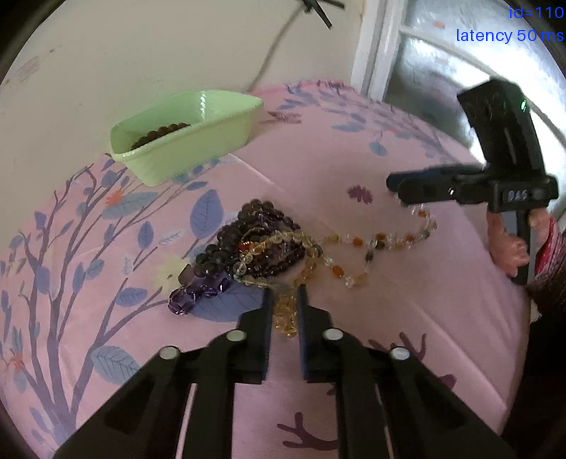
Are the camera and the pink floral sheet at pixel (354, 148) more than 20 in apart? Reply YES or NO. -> NO
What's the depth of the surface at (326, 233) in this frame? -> About 6.6 in.
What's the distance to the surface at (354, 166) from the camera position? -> Somewhere near 9.0 in.
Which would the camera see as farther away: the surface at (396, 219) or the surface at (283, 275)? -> The surface at (396, 219) is more distant.
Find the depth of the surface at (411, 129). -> That's 13.5 in.
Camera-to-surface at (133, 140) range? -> Close to 9.4 in.
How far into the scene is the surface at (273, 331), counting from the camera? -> Close to 4.8 in.
